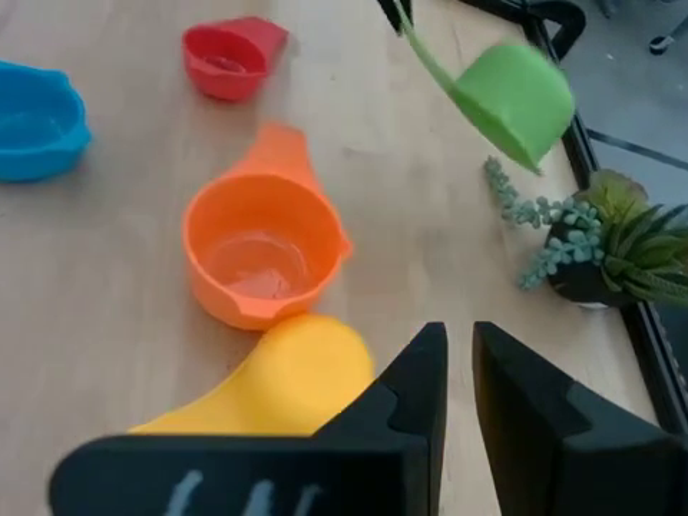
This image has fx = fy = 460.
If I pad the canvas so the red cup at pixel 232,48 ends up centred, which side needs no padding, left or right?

Right.

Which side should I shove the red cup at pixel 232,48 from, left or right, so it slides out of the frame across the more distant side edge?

Left.

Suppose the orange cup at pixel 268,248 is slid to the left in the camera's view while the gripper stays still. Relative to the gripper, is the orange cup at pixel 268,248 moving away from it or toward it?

Away from it.

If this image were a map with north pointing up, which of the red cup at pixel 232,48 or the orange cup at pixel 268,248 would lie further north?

The red cup.

